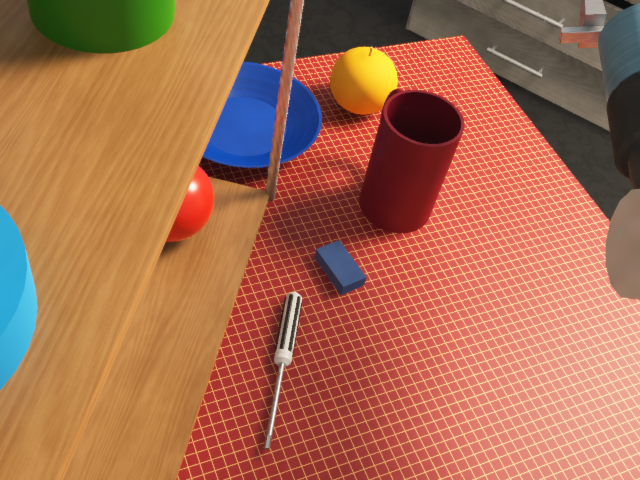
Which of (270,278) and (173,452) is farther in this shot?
(270,278)

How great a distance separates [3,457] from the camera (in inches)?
9.25

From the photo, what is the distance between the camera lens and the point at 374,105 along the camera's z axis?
77.0 centimetres

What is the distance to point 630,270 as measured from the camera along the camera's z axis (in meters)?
0.448

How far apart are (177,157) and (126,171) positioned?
0.074 ft

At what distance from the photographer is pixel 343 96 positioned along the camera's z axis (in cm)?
76.8

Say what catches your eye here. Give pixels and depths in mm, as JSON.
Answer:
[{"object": "block", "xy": [340, 267], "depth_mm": 654}]

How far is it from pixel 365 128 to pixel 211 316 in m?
0.285

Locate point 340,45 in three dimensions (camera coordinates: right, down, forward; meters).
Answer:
(0.052, -0.493, 1.926)

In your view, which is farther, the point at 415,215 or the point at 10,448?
the point at 415,215

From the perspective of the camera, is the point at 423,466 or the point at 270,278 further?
the point at 270,278

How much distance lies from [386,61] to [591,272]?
0.940 feet

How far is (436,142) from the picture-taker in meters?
0.691

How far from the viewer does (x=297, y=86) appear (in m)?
0.783

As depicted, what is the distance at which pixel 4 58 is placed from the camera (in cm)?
34.8

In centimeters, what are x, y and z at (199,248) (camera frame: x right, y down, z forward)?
(-10.3, 0.7, 65.1)

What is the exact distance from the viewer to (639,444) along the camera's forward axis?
0.603m

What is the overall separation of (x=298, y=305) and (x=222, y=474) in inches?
5.88
